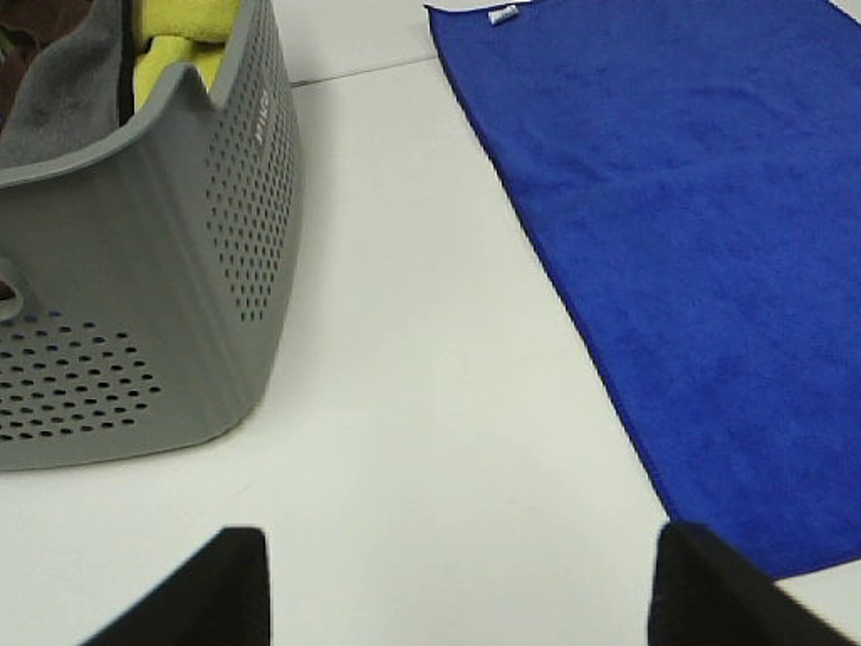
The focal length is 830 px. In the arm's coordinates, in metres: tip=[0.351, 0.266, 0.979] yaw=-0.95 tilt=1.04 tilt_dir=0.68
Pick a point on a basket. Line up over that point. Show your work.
Basket: pixel (143, 247)
Going straight down, the gripper lands: below the image
Offset right in the image: about -0.138 m
Offset up in the image: about 0.204 m
Image right, in the arm's axes = (cos(yaw), sin(yaw)) = (cos(-0.95), sin(-0.95)) = (0.582, -0.813)
Image up, in the arm's axes = (-sin(yaw), cos(yaw)) = (0.813, 0.582)
Move = offset right * image right + offset up * image up = -0.138 * (0.582, -0.813) + 0.204 * (0.813, 0.582) = (0.086, 0.231) m
New position = tip + move = (0.351, 0.266) + (0.086, 0.231) = (0.437, 0.497) m
Length of the move = sqrt(0.086^2 + 0.231^2) = 0.246 m
Already lined up (within 0.02 m)? 0.246 >= 0.02, so no
